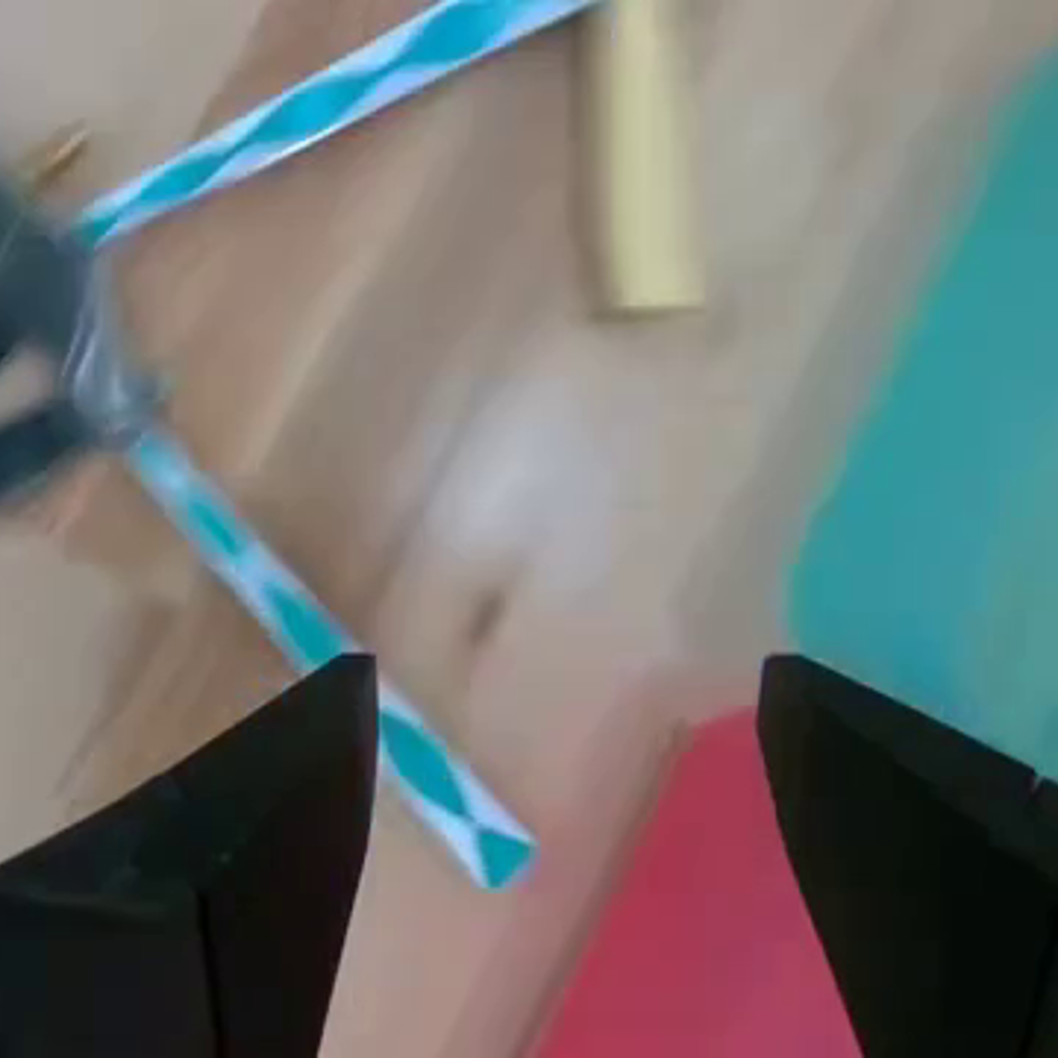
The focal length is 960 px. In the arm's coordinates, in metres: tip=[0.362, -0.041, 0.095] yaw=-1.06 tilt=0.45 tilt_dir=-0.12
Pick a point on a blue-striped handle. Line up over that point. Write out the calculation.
Blue-striped handle: pixel (301, 630)
Where the gripper would land: (401, 618)
Offset right in the picture ≈ -0.022 m
Offset up in the picture ≈ -0.002 m
Picture right, in the arm's axes = (cos(yaw), sin(yaw)) = (cos(-1.06), sin(-1.06)) = (0.489, -0.872)
Picture up, in the arm's axes = (-sin(yaw), cos(yaw)) = (0.872, 0.489)
Move = offset right · picture right + offset up · picture up = -0.022 · (0.489, -0.872) + (-0.002) · (0.872, 0.489) = (-0.013, 0.018) m
Target = tip + move = (0.362, -0.041) + (-0.013, 0.018) = (0.349, -0.023) m
Length of the move = √((-0.013)² + 0.018²) = 0.022 m
Lined up before the move (within 0.02 m)? 0.022 ≥ 0.02, so no
